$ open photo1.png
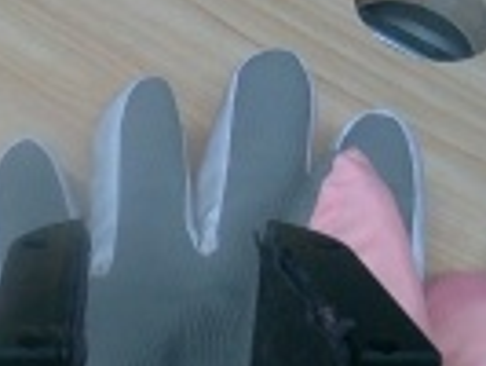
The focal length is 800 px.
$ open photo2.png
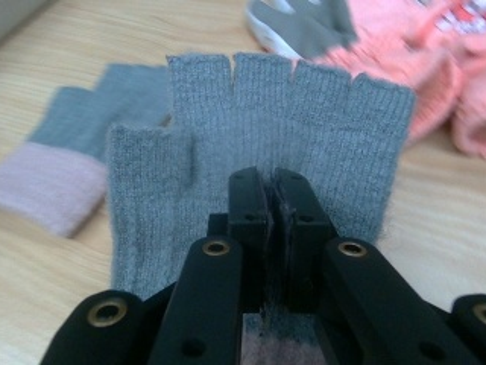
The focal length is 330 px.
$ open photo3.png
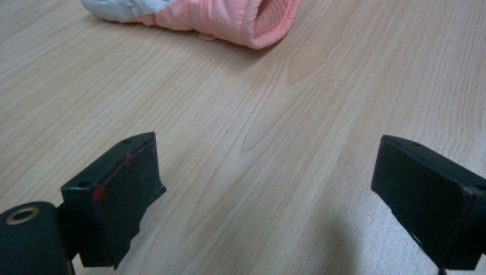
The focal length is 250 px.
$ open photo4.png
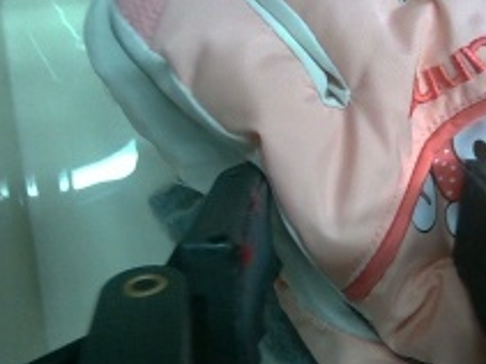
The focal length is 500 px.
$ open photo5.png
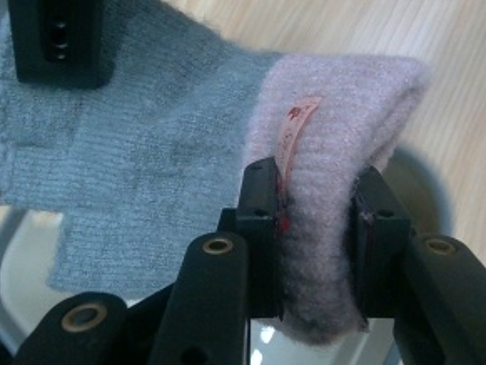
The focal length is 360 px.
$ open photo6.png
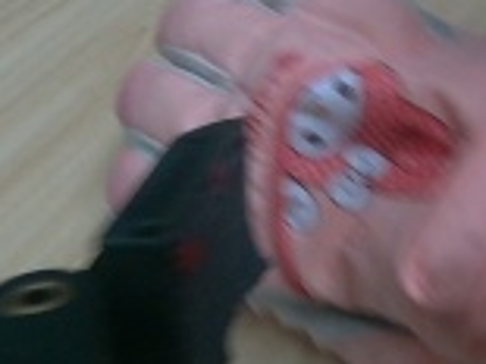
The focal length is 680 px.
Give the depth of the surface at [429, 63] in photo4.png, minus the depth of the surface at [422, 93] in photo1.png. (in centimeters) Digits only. -18.1
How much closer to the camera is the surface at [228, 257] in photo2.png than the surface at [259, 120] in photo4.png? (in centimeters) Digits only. 2.1
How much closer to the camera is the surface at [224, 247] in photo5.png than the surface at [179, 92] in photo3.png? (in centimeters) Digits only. 9.6
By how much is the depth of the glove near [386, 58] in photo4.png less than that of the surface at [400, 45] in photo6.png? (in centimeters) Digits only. 7.6
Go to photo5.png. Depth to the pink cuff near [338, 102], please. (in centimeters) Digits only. 10.8
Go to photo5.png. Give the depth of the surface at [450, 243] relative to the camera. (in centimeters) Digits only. 7.3
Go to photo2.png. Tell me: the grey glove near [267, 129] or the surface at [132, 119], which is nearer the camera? grey glove near [267, 129]
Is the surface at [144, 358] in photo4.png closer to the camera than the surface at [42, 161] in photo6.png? yes
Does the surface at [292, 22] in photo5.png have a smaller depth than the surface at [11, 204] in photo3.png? no
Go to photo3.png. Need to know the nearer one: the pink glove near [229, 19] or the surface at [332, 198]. surface at [332, 198]
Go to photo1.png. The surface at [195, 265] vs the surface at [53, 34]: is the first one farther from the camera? no
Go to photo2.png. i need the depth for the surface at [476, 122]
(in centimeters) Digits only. 18.4
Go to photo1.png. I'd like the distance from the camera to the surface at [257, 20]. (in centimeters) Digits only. 28.5
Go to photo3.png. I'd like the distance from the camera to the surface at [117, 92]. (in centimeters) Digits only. 17.8
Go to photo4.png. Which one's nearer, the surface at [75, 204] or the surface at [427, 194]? surface at [427, 194]
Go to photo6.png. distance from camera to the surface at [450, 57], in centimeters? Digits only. 16.5
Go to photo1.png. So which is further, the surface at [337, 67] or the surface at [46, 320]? surface at [337, 67]
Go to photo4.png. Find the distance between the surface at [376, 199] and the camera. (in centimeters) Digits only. 9.5
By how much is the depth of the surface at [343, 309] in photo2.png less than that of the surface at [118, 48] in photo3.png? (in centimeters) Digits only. 14.7
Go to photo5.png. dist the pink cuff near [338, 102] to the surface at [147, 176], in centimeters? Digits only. 9.3
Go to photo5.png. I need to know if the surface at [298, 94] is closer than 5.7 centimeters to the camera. no
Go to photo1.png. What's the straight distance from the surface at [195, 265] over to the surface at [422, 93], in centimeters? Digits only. 12.4
